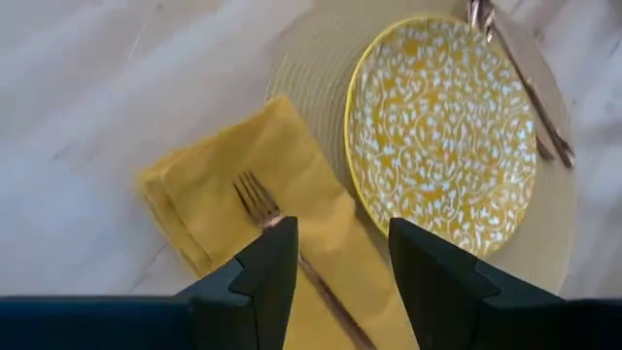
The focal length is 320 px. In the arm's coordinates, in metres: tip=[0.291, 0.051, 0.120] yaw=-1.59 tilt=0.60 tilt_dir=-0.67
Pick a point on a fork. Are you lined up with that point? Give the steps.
Fork: pixel (255, 200)
Spot straight below the gripper: (258, 224)
Offset right in the picture ≈ -0.005 m
Offset up in the picture ≈ 0.017 m
Picture right, in the arm's axes = (cos(yaw), sin(yaw)) = (cos(-1.59), sin(-1.59)) = (-0.019, -1.000)
Picture up, in the arm's axes = (-sin(yaw), cos(yaw)) = (1.000, -0.019)
Move = offset right × picture right + offset up × picture up = -0.005 × (-0.019, -1.000) + 0.017 × (1.000, -0.019) = (0.017, 0.005) m
Goal = tip + move = (0.291, 0.051) + (0.017, 0.005) = (0.308, 0.056) m
Length of the move = √(0.017² + 0.005²) = 0.018 m
Lined up (within 0.02 m)? 0.018 < 0.02, so yes
